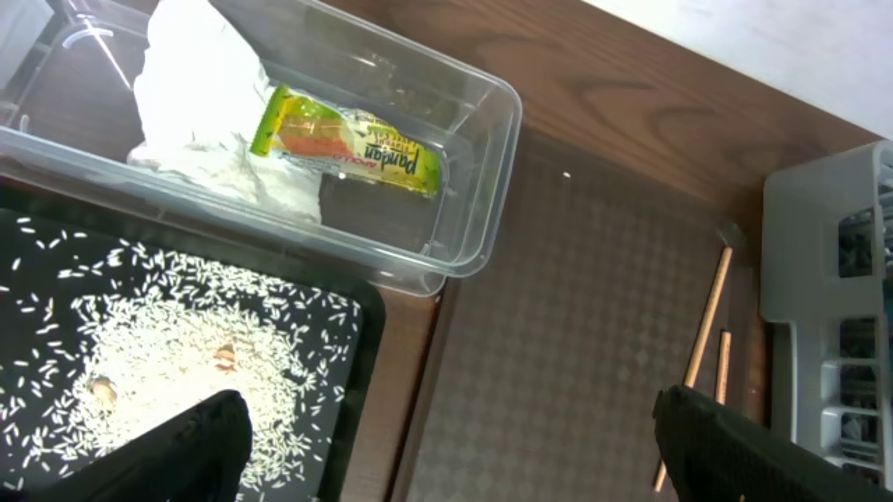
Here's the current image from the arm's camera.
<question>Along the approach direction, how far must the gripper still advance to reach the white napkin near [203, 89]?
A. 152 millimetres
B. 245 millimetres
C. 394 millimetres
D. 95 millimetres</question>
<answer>B</answer>
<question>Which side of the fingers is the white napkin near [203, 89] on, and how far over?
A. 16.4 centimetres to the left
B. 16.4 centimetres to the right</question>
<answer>A</answer>
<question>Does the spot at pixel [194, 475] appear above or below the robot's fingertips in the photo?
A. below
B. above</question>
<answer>A</answer>
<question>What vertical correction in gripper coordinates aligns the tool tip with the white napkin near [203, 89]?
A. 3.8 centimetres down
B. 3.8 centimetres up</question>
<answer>B</answer>
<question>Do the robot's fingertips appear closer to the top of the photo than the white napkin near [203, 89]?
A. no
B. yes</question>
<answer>A</answer>
